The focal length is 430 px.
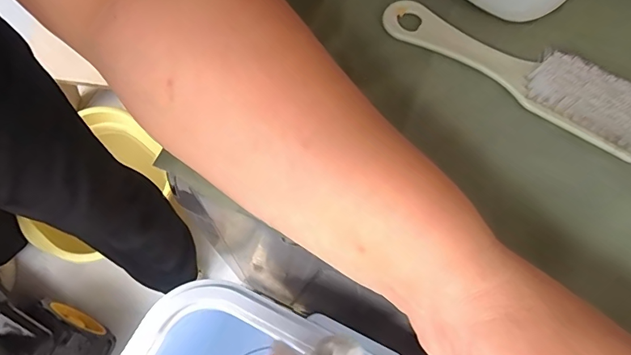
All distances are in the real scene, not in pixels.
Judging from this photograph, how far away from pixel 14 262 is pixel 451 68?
1003mm

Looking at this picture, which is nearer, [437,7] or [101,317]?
[437,7]

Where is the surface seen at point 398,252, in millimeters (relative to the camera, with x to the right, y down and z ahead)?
(32, 29, 174)

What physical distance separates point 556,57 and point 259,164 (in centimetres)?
18.2

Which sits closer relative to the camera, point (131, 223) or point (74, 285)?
point (131, 223)

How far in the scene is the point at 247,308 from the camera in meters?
0.363

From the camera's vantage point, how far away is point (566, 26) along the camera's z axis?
0.284m

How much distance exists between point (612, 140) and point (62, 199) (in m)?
0.527

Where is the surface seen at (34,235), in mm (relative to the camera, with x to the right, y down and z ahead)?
(-570, 117, 830)

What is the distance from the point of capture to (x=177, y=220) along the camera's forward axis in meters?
0.809

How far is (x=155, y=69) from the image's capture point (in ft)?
0.589

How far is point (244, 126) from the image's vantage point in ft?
0.575

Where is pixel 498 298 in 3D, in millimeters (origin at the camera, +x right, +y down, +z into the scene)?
(62, 41, 159)

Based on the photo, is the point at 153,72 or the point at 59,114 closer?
the point at 153,72

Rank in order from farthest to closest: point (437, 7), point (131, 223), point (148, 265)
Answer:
point (148, 265) > point (131, 223) > point (437, 7)

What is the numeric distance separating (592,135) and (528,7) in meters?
0.081

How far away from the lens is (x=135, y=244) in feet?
2.242

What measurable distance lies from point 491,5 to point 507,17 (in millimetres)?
12

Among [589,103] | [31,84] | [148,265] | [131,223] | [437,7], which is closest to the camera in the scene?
[589,103]

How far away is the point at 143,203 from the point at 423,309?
1.899 ft

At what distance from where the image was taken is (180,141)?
192mm

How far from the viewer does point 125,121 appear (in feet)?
3.078

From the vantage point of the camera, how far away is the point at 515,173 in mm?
243
